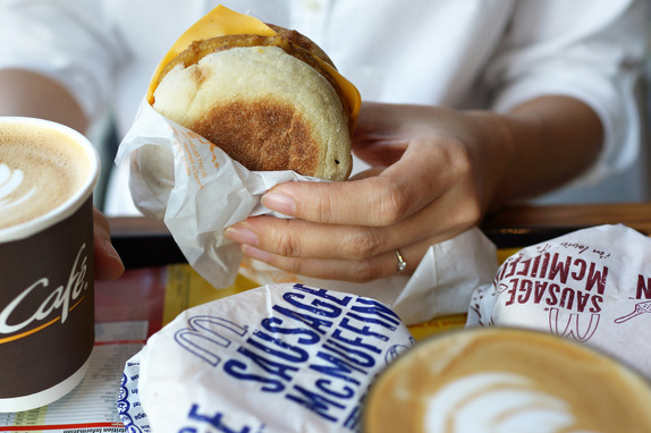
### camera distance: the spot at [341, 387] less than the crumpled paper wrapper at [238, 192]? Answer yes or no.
yes

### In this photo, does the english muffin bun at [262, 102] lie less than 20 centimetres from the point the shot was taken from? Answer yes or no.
no

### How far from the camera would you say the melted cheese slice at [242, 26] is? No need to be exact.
44 centimetres

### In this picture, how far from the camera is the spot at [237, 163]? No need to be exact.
42 centimetres

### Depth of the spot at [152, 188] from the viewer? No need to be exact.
45 centimetres

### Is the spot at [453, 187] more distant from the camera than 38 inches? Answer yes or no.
no

